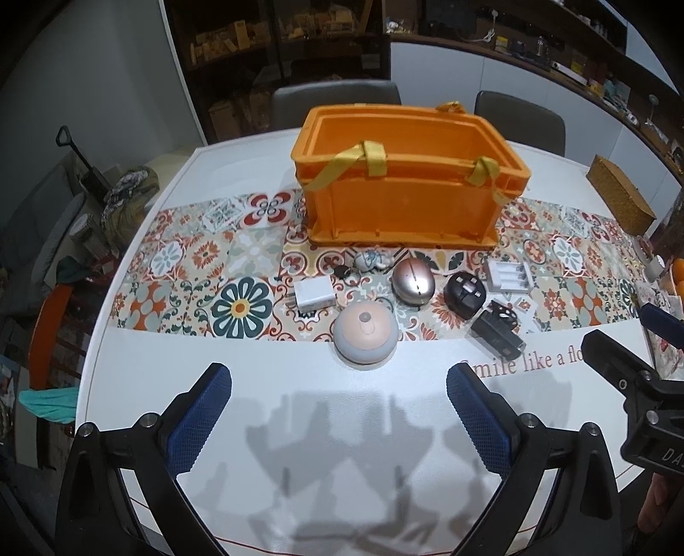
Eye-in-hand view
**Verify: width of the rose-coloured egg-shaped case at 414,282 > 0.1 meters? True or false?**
False.

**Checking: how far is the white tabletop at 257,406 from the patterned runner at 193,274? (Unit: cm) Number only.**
23.7

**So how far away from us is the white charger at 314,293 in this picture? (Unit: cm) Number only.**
31.3

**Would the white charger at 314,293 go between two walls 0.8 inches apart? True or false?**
False.

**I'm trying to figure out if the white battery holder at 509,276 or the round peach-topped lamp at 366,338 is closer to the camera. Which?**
round peach-topped lamp

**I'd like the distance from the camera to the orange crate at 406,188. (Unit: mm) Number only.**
286

